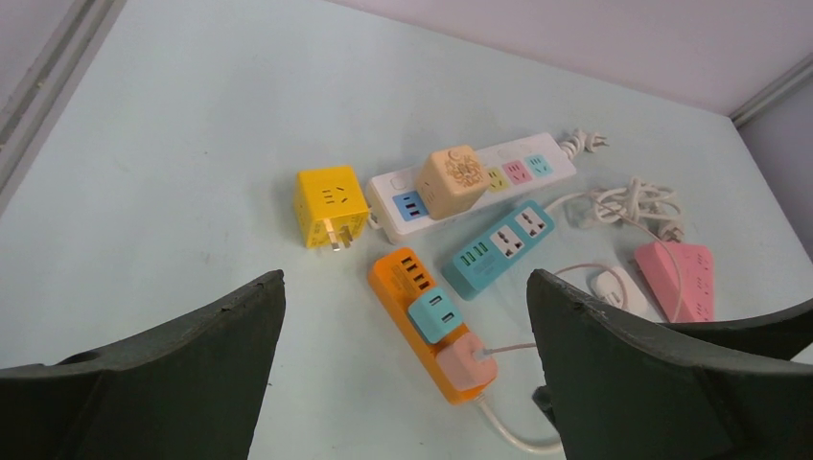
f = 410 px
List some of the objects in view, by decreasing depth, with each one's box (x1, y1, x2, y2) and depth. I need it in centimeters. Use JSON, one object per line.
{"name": "white plug", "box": [559, 128, 608, 161], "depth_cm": 61.7}
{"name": "white plug", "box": [657, 220, 685, 242], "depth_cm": 59.2}
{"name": "red power strip", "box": [635, 242, 714, 322], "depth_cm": 55.1}
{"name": "white power strip", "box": [365, 133, 576, 244], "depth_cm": 54.4}
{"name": "teal power strip", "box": [441, 200, 554, 300], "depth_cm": 45.1}
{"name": "yellow plug adapter", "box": [415, 145, 491, 220], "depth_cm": 41.9}
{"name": "orange power strip", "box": [368, 247, 493, 405], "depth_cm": 41.2}
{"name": "yellow plug adapter", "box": [293, 166, 369, 251], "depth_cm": 39.7}
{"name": "teal plug adapter", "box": [407, 287, 463, 344], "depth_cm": 35.4}
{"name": "pink plug", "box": [436, 332, 498, 391], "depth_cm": 34.8}

